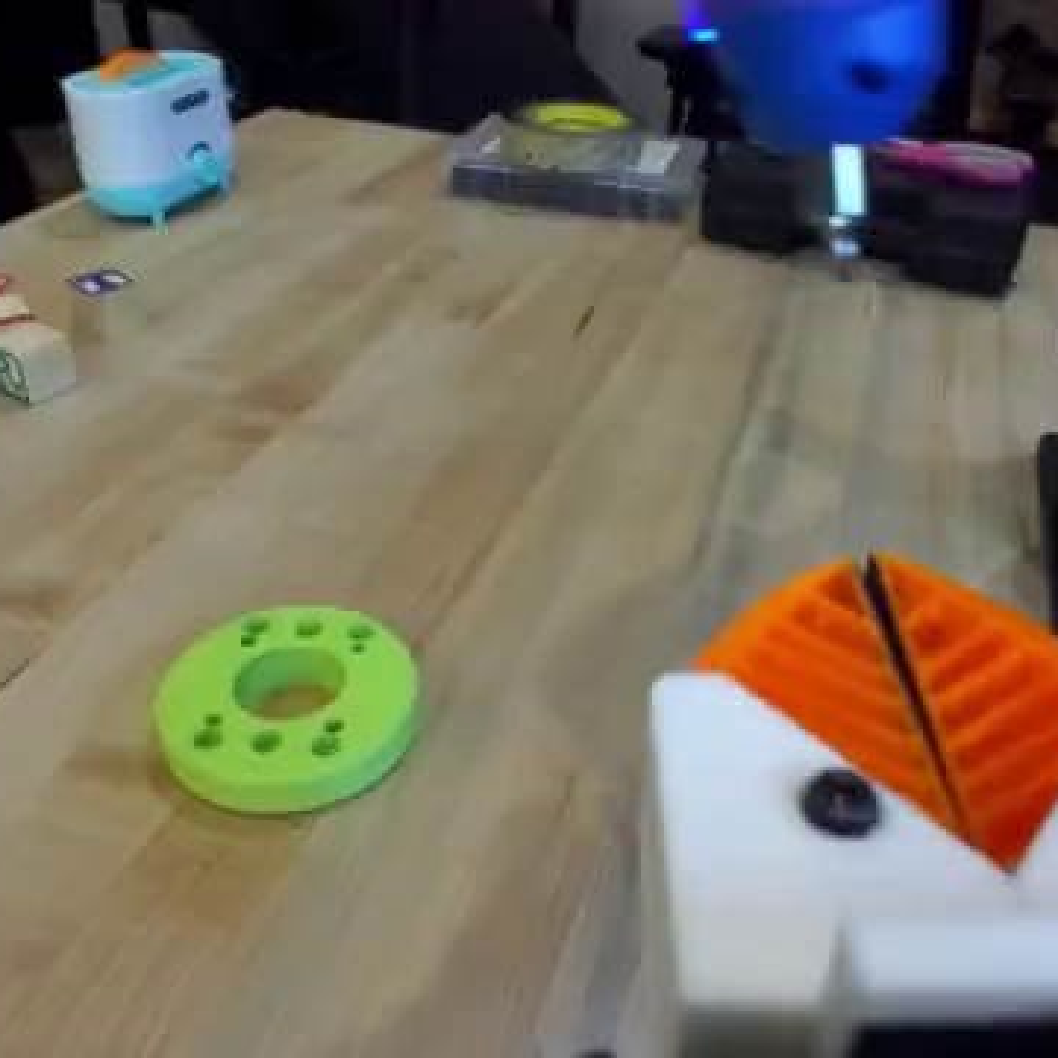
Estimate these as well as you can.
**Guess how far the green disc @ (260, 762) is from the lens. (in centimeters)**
Maybe 34.5 centimeters.

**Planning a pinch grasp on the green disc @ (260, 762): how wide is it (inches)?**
Around 3.4 inches across.

